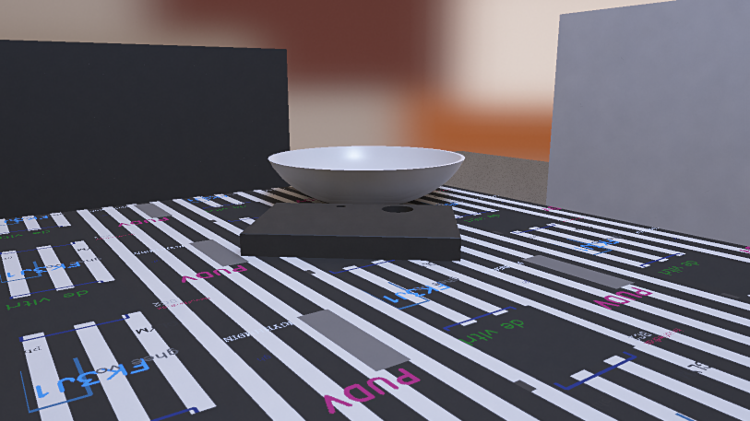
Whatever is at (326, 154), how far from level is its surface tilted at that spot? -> Roughly 59°
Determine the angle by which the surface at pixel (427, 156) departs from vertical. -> Roughly 31°
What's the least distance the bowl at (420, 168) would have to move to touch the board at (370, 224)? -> Roughly 0.8 in
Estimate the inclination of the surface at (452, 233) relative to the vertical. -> Roughly 89°
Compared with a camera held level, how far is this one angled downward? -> Roughly 12°
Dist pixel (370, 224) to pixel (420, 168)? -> Roughly 3.9 in
